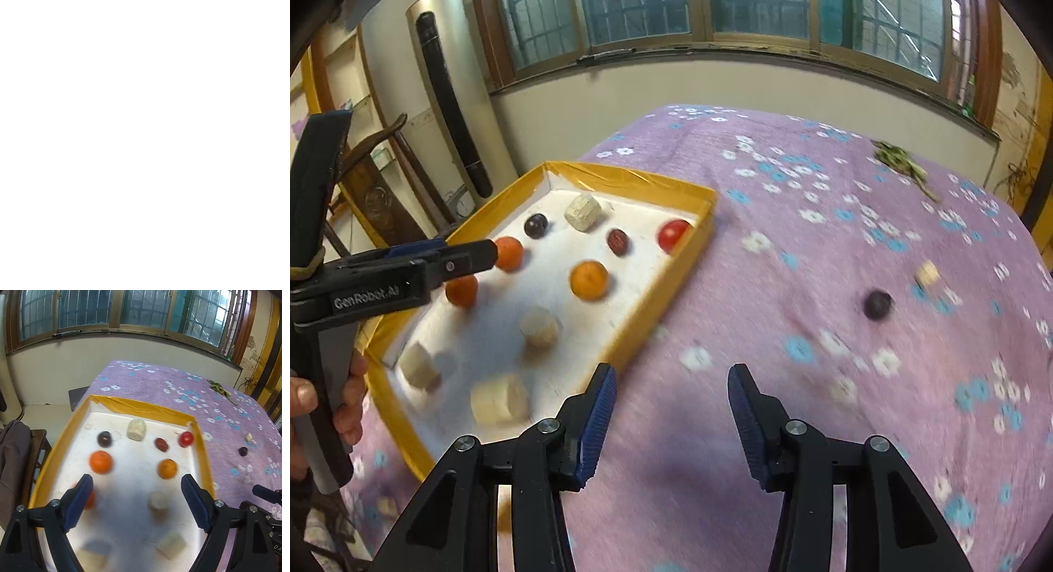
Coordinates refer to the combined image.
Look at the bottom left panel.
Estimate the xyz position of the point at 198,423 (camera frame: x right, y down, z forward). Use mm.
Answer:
(148, -21, 320)

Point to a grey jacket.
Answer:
[2,461]

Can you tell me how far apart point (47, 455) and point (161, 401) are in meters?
0.669

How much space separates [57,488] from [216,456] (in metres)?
0.300

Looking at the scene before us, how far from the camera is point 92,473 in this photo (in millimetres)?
180

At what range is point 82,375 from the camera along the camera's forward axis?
1.177 m

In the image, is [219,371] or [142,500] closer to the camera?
[142,500]

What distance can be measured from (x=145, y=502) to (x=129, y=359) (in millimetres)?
1197

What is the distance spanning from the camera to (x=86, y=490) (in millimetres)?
91

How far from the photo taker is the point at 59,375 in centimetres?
113.2

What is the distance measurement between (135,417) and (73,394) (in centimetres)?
72.1

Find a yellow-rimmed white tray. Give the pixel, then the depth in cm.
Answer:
[203, 455], 20.9 cm

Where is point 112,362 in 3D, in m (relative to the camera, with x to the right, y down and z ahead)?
(-0.122, -0.307, 0.529)

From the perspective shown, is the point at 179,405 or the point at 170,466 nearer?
the point at 170,466

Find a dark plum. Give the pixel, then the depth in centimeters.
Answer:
(104, 438), 20.8 centimeters

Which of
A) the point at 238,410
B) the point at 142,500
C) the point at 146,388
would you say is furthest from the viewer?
the point at 238,410

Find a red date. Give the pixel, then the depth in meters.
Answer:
(161, 444), 0.232 meters

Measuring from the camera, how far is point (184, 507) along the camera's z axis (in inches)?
6.67

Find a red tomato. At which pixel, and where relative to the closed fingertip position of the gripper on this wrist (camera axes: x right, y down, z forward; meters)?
[185,439], offset (0.089, -0.028, 0.112)

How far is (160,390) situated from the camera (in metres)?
0.396

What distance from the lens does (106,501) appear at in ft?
0.515

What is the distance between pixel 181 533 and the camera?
0.140m
